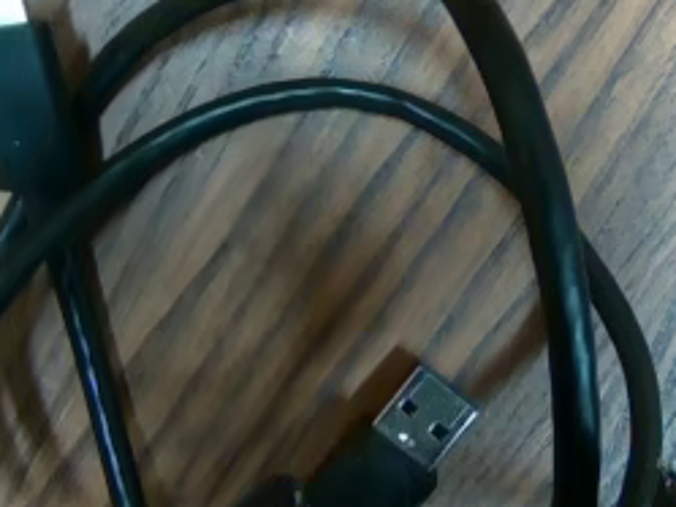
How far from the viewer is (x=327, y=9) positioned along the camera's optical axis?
0.14 m

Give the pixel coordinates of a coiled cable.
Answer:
(533,131)

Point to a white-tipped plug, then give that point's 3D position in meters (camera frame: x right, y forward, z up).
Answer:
(14, 90), at (-0.042, 0.125, 0.022)

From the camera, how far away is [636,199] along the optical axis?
0.447ft

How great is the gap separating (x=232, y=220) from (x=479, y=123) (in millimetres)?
41

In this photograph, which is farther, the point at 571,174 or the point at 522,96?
the point at 571,174

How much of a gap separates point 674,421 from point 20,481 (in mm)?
105

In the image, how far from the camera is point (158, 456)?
148 mm

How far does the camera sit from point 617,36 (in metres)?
0.13

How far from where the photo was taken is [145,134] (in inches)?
5.50

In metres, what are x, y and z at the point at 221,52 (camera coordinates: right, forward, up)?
(-0.017, 0.137, 0.030)

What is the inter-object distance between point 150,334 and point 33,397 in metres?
0.02

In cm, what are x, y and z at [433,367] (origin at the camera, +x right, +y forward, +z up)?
(1.6, 14.3, -1.8)

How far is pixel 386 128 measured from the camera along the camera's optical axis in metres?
0.14

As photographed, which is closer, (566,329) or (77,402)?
(566,329)

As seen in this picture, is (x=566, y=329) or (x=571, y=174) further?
(x=571, y=174)

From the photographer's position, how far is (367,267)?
14.1cm

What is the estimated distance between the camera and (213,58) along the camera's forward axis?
13.7 cm

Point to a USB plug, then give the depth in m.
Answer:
[424, 418], 0.140 m
